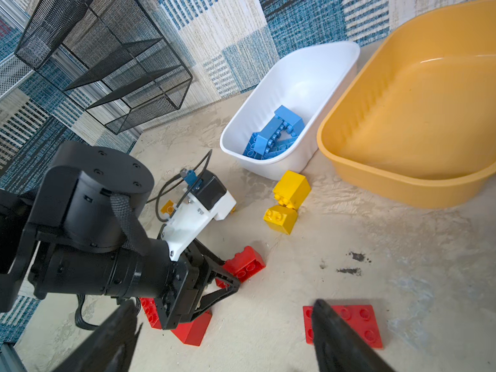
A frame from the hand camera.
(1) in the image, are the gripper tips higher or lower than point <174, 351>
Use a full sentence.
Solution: The gripper tips are higher in the image.
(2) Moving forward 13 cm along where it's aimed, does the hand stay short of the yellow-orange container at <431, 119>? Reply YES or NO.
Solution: YES
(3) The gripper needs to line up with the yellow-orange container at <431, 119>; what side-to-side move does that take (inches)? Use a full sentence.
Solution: Seen from the wrist camera, the yellow-orange container at <431, 119> is offset from the fingertips by 10 in to the right.
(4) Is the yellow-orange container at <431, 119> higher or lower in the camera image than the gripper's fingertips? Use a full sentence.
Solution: The yellow-orange container at <431, 119> is higher in the camera image.
